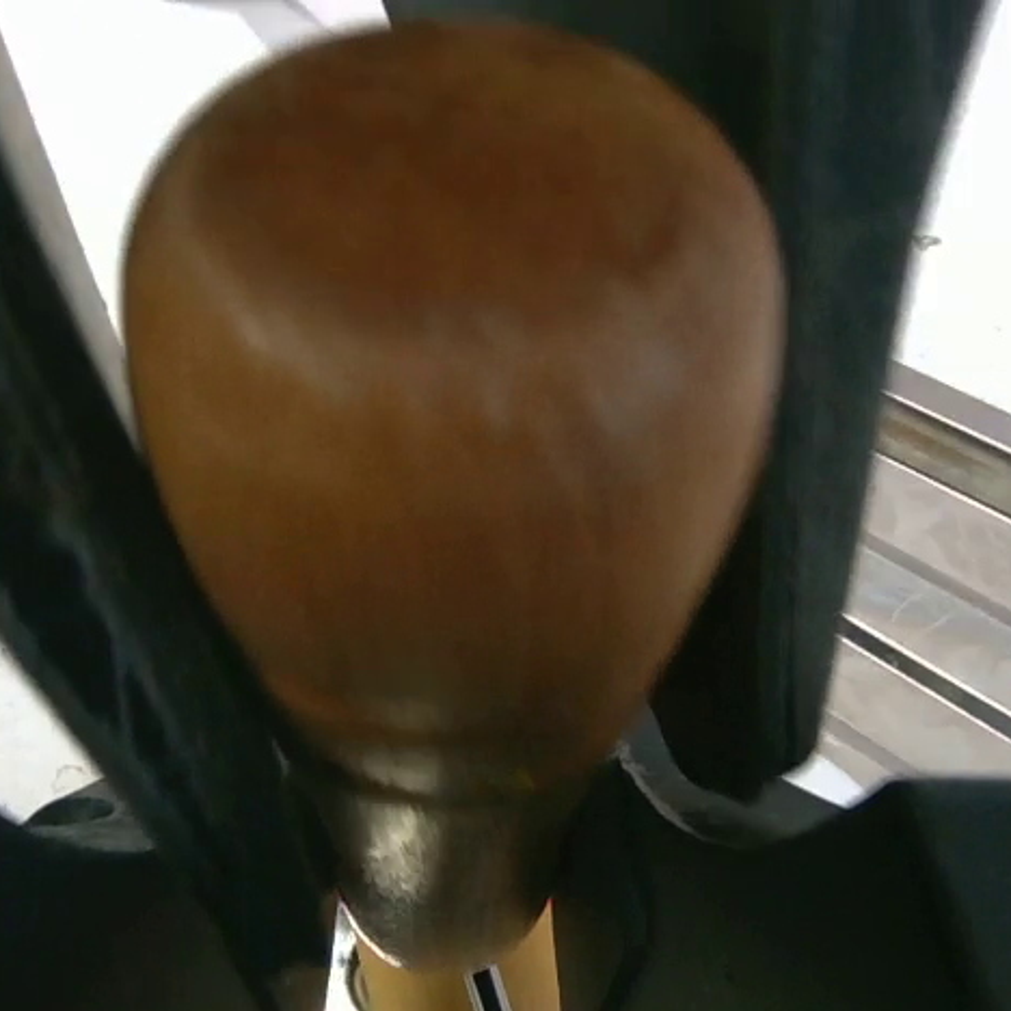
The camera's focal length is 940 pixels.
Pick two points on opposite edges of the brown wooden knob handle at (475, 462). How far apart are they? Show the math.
Physical span ≈ 3.2 cm
Endpoints: (206, 586), (780, 323)
Apparent span = sqrt((780 - 206)^2 + (586 - 323)^2) = 631 px
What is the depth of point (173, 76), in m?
0.386
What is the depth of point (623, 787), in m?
0.081
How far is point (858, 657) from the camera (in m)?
0.213
